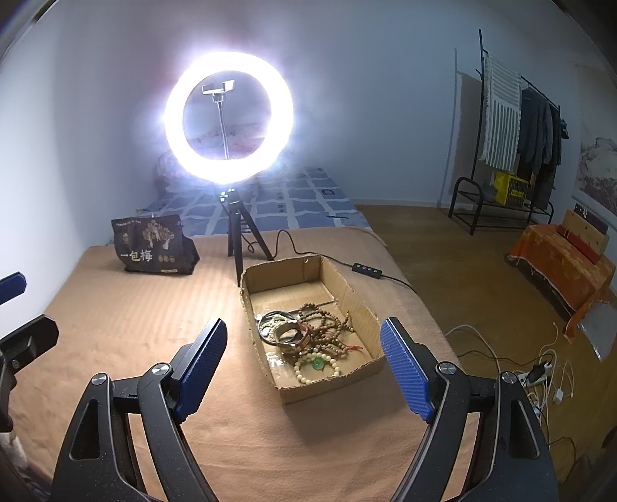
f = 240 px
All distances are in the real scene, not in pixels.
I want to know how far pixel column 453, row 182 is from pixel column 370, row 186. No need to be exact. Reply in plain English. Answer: 3 ft or so.
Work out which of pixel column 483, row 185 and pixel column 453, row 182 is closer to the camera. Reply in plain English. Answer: Pixel column 483, row 185 is closer to the camera.
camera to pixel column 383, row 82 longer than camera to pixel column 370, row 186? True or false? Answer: False.
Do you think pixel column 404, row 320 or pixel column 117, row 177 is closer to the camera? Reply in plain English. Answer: Going with pixel column 404, row 320.
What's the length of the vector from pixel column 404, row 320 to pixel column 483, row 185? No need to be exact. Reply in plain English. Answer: roughly 6 ft
